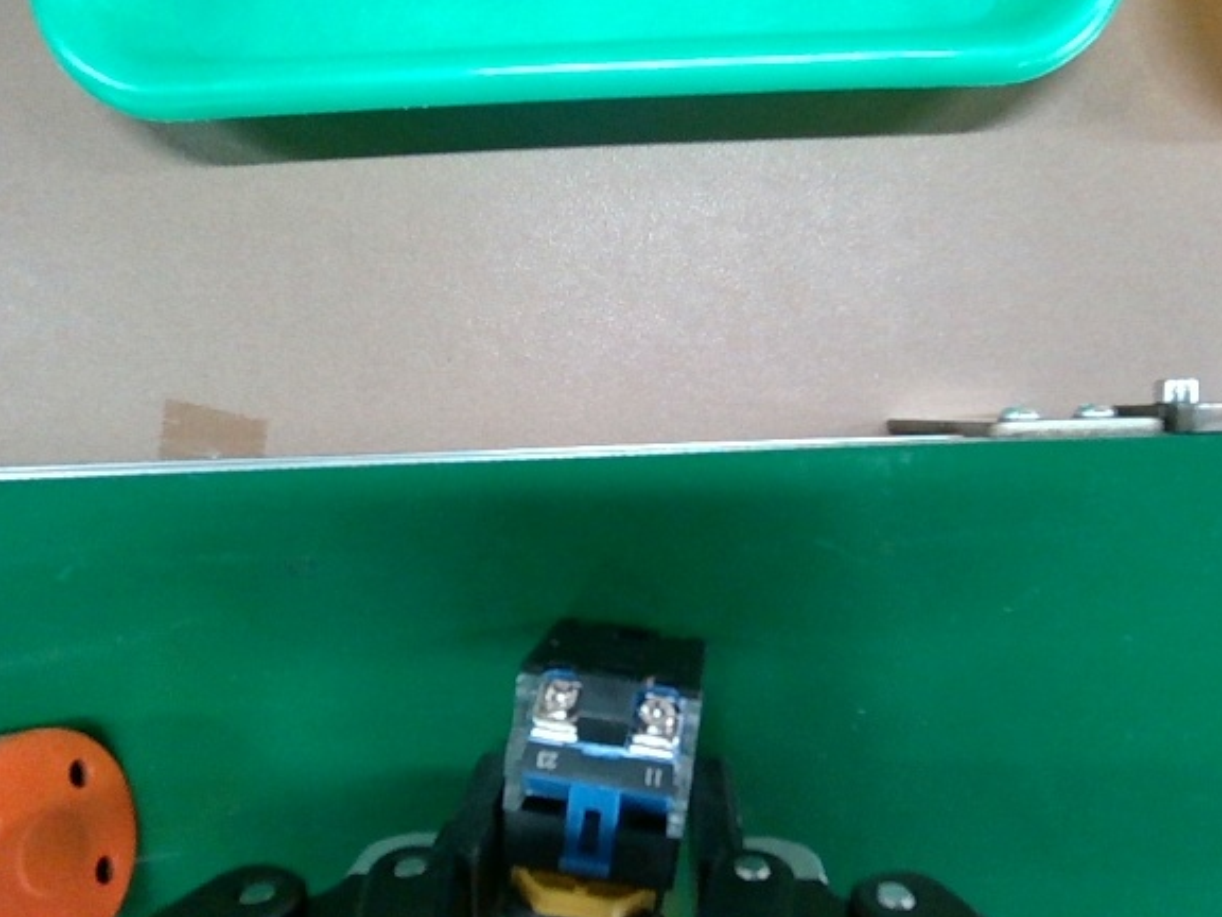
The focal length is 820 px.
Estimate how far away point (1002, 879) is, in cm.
16.3
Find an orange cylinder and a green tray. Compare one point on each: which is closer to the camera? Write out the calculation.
Orange cylinder: at (45, 854), depth ≈ 14.2 cm
Green tray: at (571, 49), depth ≈ 19.8 cm
Compare the depths: 14.2 < 19.8
Answer: orange cylinder
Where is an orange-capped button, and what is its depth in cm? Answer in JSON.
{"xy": [597, 790], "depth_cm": 12.3}
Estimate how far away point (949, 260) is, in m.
0.214
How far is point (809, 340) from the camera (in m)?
0.218
